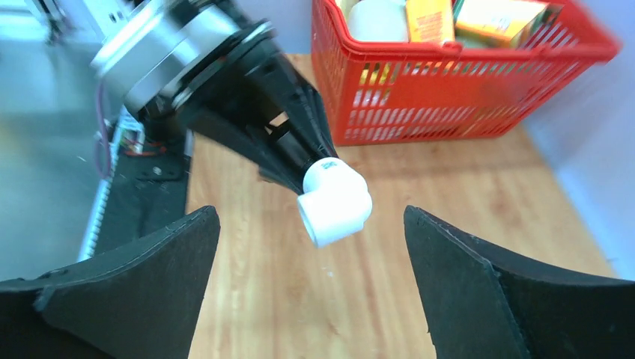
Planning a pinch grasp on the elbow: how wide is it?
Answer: 0.046 m
